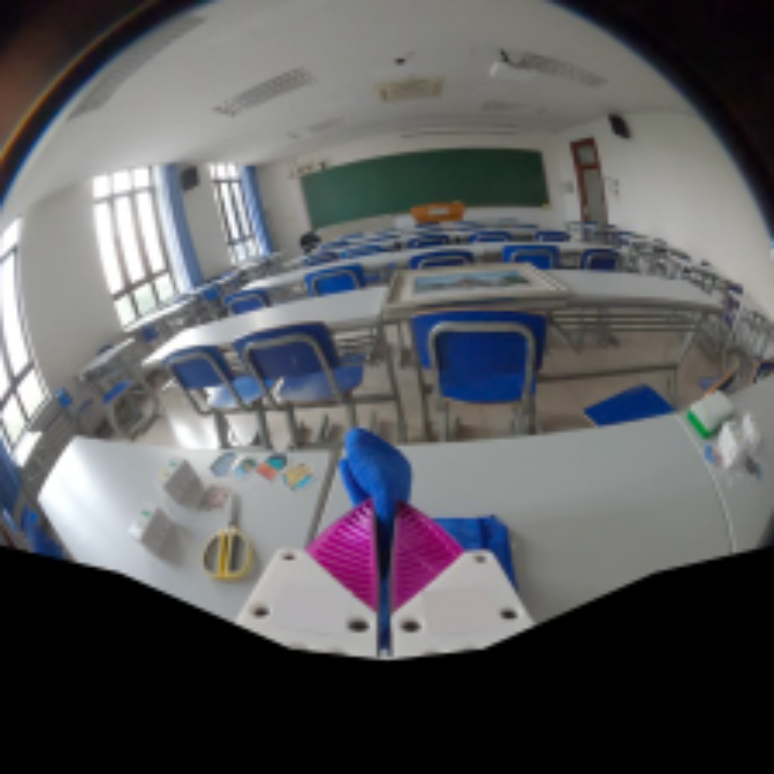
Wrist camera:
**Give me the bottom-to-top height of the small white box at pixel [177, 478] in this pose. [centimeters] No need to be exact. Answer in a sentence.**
In this pose, the height of the small white box at pixel [177, 478] is 5 cm.

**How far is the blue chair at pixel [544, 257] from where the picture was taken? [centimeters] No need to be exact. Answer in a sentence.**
Seen from the camera, the blue chair at pixel [544, 257] lies at a depth of 158 cm.

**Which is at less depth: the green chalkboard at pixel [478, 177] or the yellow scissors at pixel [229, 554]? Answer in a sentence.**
Weighing the green chalkboard at pixel [478, 177] against the yellow scissors at pixel [229, 554] for camera distance, the nearer is the yellow scissors.

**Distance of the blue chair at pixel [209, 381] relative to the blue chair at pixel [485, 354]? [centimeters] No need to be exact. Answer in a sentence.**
The vector from the blue chair at pixel [485, 354] to the blue chair at pixel [209, 381] has a length of 108 cm.

